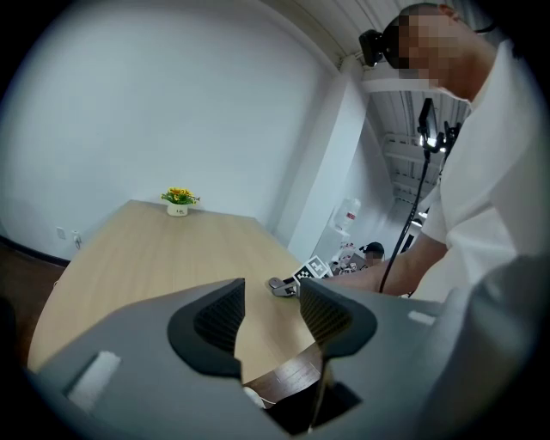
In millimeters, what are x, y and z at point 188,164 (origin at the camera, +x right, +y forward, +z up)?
(-592, 743, 369)

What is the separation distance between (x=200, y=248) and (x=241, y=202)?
2.070 feet

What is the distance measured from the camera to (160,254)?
380 millimetres

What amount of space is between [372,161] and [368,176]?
377 millimetres

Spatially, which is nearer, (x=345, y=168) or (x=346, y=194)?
(x=345, y=168)

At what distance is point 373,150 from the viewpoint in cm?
228.4

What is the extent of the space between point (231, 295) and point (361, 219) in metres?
3.764

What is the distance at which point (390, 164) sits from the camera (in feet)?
9.868

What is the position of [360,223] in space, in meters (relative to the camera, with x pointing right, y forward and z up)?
(2.258, 3.123, -0.110)

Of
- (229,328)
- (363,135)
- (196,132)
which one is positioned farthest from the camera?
(363,135)

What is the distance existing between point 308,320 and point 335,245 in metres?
1.798

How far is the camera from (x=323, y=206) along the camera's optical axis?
137.9cm

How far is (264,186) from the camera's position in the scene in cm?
116.6

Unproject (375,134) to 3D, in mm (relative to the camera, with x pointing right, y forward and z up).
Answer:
(2160, 2101, 1833)

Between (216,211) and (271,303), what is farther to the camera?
(216,211)

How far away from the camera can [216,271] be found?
443mm

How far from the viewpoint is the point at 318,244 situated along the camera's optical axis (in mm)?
1867

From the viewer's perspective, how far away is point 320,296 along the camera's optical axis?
73 mm

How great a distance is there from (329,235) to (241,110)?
1.752 meters

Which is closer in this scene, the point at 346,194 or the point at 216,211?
the point at 216,211

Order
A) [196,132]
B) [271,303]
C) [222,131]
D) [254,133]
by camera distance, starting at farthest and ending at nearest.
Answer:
1. [254,133]
2. [222,131]
3. [196,132]
4. [271,303]

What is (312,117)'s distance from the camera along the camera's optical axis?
114.9 cm

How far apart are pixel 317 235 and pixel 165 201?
1.540 meters
